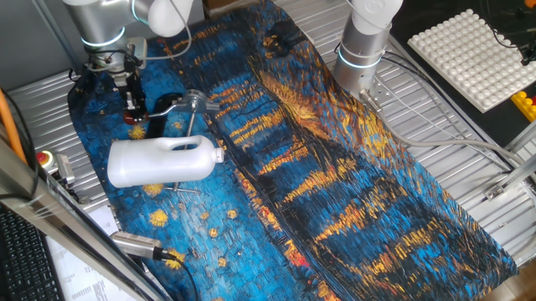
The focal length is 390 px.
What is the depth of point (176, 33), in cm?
86.8
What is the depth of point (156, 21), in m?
0.816
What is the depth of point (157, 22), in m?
0.817
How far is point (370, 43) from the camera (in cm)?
102.3
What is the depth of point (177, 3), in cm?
81.9
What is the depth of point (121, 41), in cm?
91.0
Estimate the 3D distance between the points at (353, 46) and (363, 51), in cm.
3.3
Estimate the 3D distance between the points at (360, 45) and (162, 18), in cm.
52.0
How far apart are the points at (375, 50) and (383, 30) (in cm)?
7.1
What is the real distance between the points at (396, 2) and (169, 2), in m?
0.514
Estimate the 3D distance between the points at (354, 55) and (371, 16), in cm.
14.4
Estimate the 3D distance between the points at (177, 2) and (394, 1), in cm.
49.1
